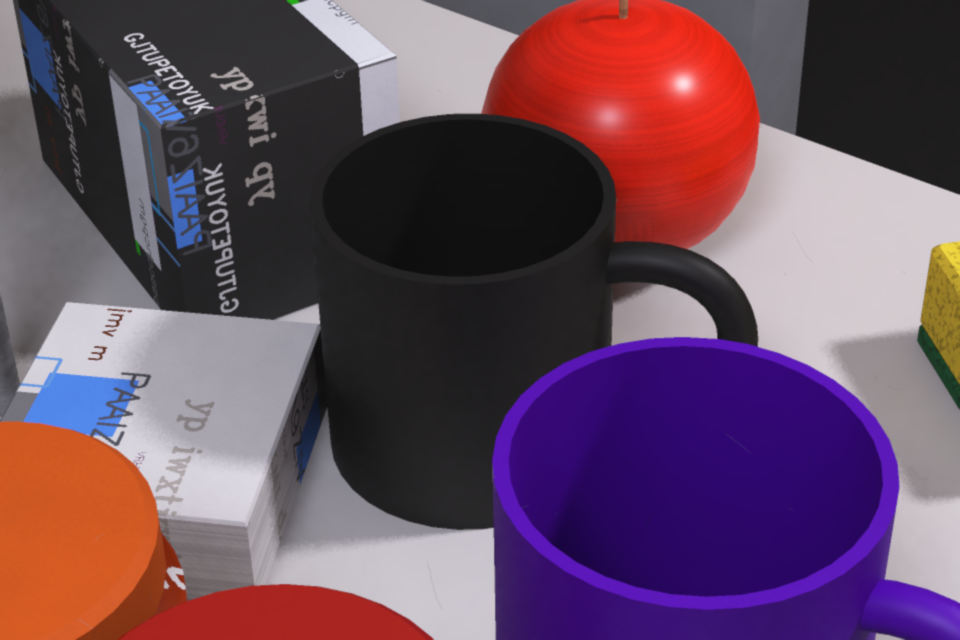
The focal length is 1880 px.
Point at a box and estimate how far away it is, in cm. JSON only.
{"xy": [191, 421], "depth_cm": 46.1}
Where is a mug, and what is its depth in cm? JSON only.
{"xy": [468, 335], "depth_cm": 43.2}
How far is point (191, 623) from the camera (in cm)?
29.3
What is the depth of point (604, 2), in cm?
53.4
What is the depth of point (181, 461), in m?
0.45
